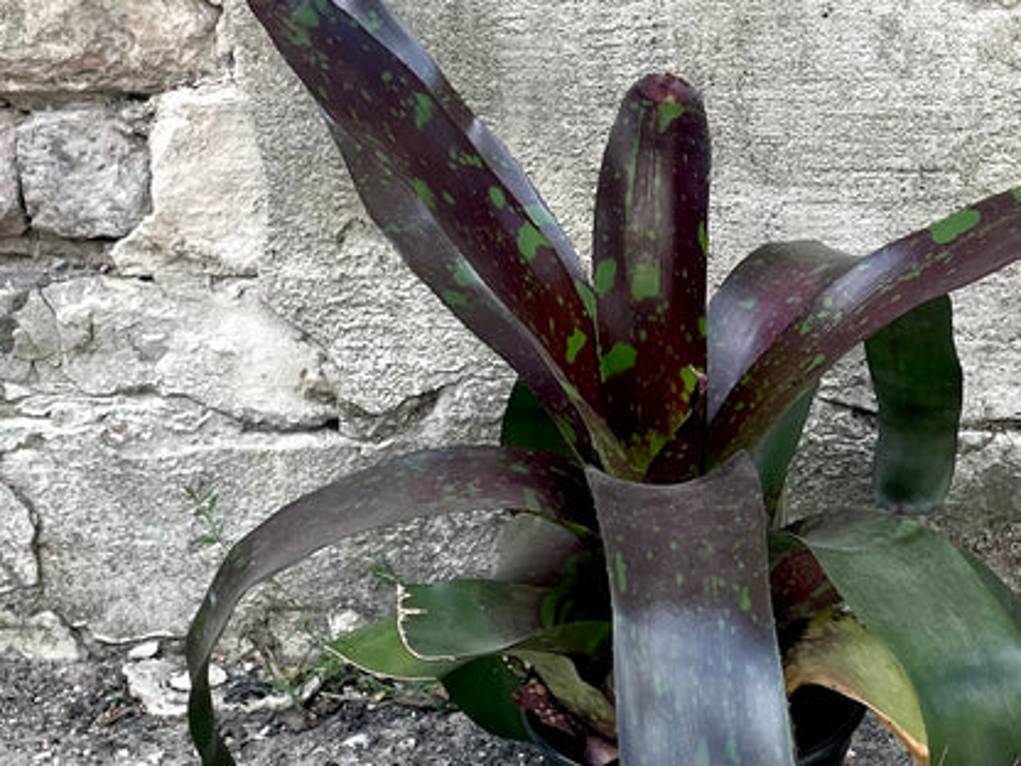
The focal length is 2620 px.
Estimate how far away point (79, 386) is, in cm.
147.3
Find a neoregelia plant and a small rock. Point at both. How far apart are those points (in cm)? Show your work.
Neoregelia plant: at (708, 533), depth ≈ 112.7 cm
Small rock: at (82, 173), depth ≈ 144.0 cm
Offset in the image plane ≈ 38.1 cm
Depth offset = 144.0 − 112.7 = 31.3 cm
Total distance = √(offset in the image plane² + depth offset²) = √(38.1² + 31.3²) = 49.3 cm
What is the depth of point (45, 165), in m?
1.439
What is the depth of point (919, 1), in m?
1.400
